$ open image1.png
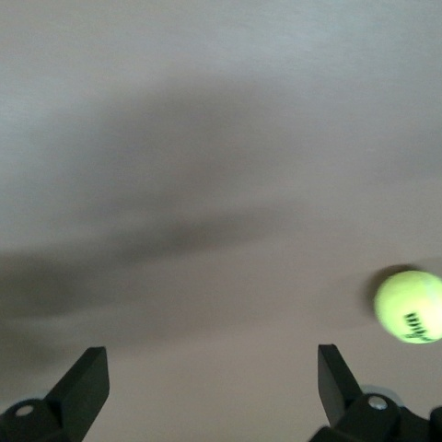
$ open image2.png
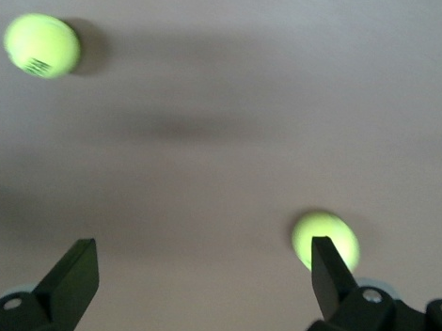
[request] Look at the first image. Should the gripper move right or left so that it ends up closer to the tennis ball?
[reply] right
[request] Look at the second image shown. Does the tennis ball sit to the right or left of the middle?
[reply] left
